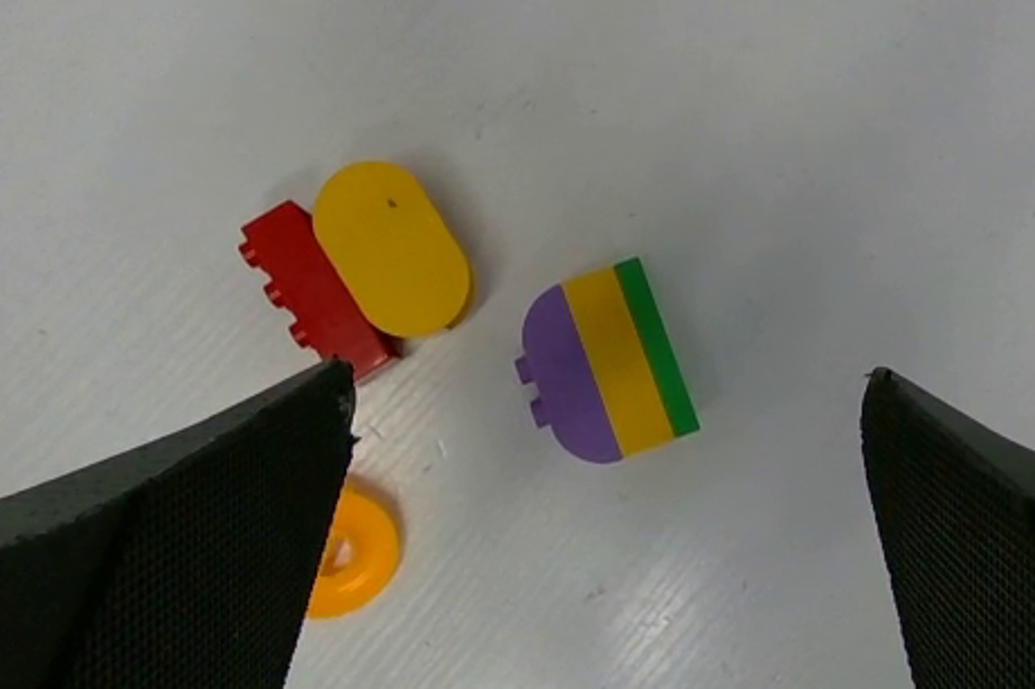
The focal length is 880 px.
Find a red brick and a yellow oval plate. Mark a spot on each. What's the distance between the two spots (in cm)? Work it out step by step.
Red brick: pixel (304, 293), depth ~ 29.1 cm
Yellow oval plate: pixel (392, 246), depth ~ 29.6 cm
Gap across the image ~ 3.2 cm
Depth gap = 29.6 - 29.1 = 0.5 cm
Distance = sqrt(gap across the image**2 + depth gap**2) = sqrt(3.2**2 + 0.5**2) = 3.2 cm
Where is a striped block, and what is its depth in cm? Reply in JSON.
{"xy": [608, 363], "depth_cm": 30.2}
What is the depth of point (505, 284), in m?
0.330
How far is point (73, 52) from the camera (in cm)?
31.7
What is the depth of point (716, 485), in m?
0.334
